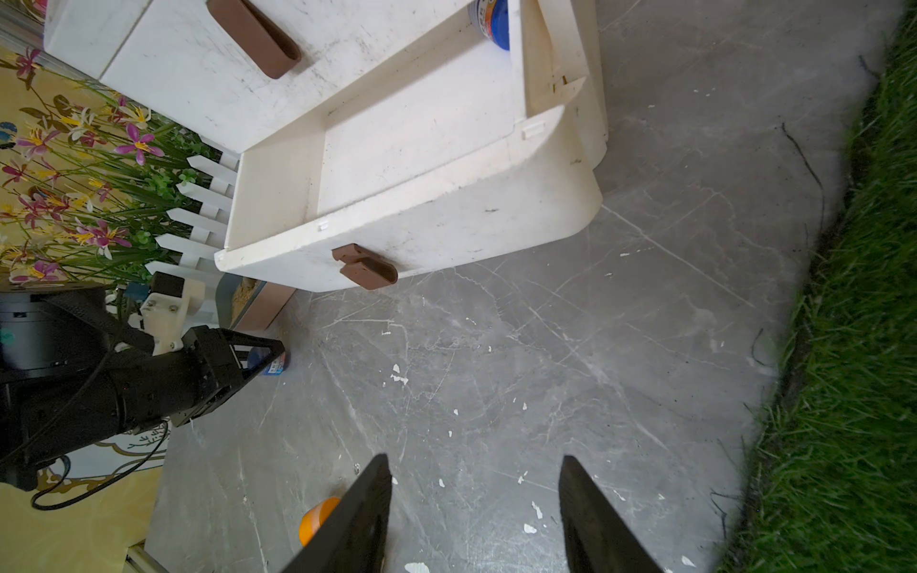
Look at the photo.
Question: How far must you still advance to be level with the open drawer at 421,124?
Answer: Something like 220 mm.

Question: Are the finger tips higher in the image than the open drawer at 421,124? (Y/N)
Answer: N.

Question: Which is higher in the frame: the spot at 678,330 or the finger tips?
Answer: The spot at 678,330 is higher in the frame.

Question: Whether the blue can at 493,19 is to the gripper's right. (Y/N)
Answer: Y

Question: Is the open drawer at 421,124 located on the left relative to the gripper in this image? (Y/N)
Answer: Y

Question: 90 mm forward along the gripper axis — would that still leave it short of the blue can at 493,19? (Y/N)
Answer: Y

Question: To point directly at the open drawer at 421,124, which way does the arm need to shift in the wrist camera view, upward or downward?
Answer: Up, toward the open drawer at 421,124.

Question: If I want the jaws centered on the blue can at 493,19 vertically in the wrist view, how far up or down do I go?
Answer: 140 mm up relative to the gripper axis.

